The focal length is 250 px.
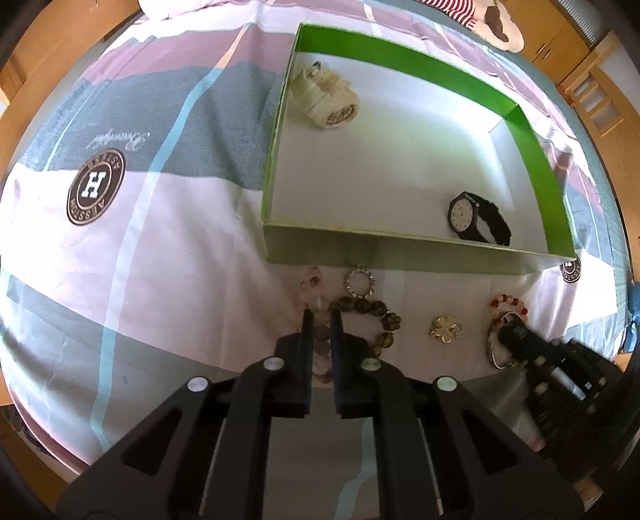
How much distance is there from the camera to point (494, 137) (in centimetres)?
25.0

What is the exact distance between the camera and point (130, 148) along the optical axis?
6.60 inches

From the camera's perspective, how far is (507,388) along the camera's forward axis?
0.562ft

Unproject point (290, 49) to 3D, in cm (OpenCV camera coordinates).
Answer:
(-3.8, -26.3, 23.4)

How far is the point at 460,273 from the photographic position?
19.1 centimetres

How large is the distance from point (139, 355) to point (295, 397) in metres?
0.146

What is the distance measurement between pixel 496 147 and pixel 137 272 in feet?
1.387

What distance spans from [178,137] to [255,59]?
0.470ft

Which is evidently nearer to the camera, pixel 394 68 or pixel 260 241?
pixel 260 241

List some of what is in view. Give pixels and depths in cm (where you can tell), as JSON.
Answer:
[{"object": "red-and-amber bead bracelet", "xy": [508, 304]}, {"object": "black watch", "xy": [476, 216], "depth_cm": 17.1}, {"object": "brown bead bracelet", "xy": [381, 313]}, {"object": "green box", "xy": [400, 252], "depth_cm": 13.2}, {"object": "striped bedspread", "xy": [160, 248], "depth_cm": 15.4}, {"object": "cream watch", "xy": [326, 100], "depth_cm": 16.5}]

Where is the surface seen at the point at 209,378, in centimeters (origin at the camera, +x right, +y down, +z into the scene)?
(-7.5, 8.4, 14.0)

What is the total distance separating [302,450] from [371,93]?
0.340 metres

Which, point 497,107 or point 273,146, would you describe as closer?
point 273,146

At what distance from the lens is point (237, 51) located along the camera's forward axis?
220 mm

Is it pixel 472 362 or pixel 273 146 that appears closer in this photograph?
pixel 273 146

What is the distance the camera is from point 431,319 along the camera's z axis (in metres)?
0.176

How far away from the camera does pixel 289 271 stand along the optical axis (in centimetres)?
16.7

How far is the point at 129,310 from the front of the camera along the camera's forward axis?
0.139 meters
